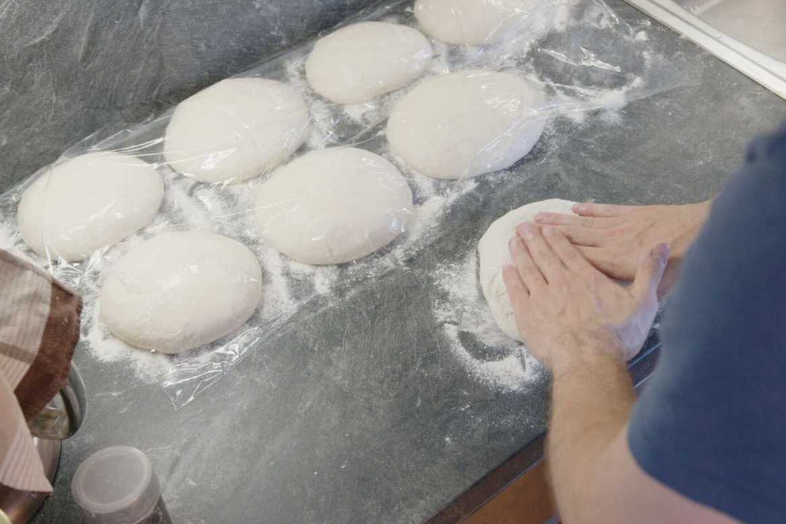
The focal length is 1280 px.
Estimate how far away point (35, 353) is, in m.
1.17
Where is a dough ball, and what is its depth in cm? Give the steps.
Pixel: (180, 290)
Edge pixels: (100, 310), (260, 273)
Apparent span = √((260 - 100)² + (310 - 273)²) = 164 px
Physical span ≈ 18.5 cm
Distance = focal length × physical span / apparent span = 1280 × 18.5 / 164 = 144.4 cm
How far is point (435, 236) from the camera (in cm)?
154.4
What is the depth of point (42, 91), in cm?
156.1
